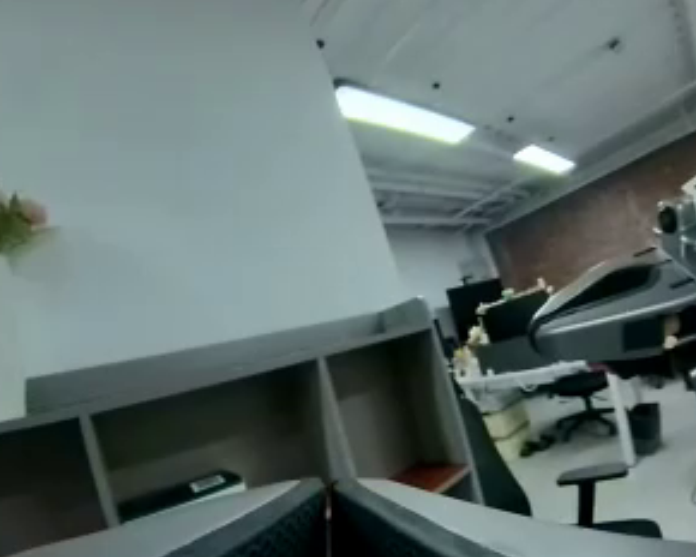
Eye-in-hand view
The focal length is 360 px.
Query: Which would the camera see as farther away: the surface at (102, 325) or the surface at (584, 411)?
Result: surface at (584, 411)
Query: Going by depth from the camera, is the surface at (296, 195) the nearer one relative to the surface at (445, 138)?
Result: yep
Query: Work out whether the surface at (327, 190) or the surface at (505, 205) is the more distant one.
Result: surface at (505, 205)
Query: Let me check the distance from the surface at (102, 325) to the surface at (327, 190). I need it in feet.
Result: 1.8
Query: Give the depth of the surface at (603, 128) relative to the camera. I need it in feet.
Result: 12.4
